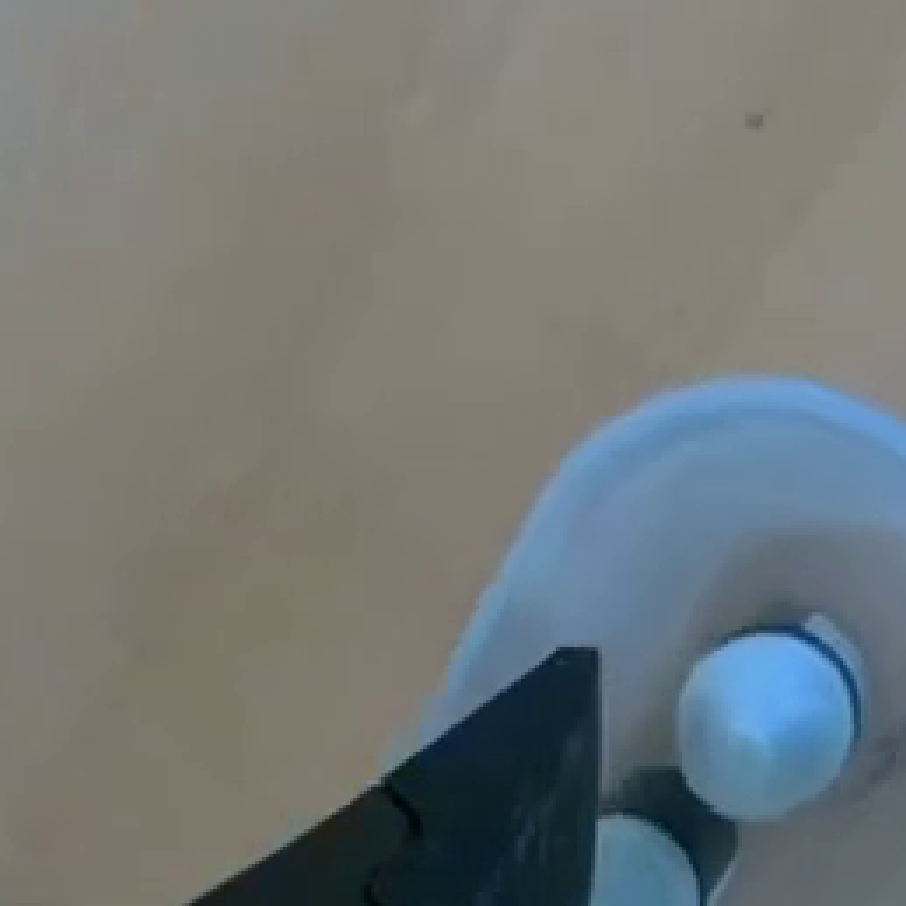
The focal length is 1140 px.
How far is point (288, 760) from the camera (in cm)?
16.4
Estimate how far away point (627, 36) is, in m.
0.154
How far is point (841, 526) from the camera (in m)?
0.148
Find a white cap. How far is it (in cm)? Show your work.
Location: (767, 701)
Edge pixels: (767, 631), (767, 820)
Size in the image = 820 - 631 = 189 px
Real size: about 1.9 cm
Distance from the camera = focal length * real size / size in the image = 1140 * 1.9 / 189 = 11.5 cm
